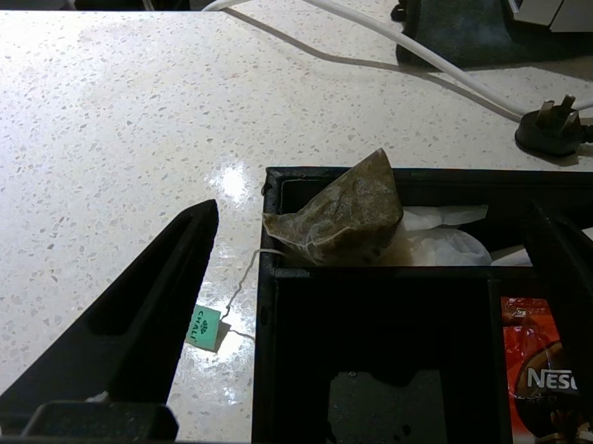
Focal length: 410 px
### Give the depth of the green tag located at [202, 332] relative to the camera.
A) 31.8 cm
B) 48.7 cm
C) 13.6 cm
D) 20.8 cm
D

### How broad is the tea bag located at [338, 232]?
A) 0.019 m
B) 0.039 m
B

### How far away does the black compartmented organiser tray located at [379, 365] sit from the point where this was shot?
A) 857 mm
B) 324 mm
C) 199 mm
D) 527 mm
C

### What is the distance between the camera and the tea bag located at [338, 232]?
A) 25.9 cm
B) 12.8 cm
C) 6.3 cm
B

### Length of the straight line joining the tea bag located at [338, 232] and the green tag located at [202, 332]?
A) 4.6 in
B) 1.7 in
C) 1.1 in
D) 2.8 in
A

